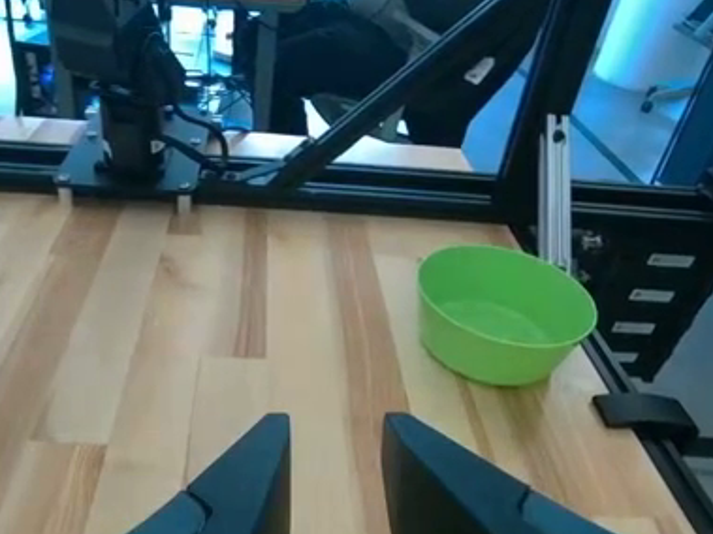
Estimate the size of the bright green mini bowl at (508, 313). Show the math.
True size ≈ 11.6 cm
Edges: (420, 315), (597, 315)
Size in the image = 597 − 420 = 177 px
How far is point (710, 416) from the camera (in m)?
1.698
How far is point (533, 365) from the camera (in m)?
0.389
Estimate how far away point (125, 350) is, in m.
0.403
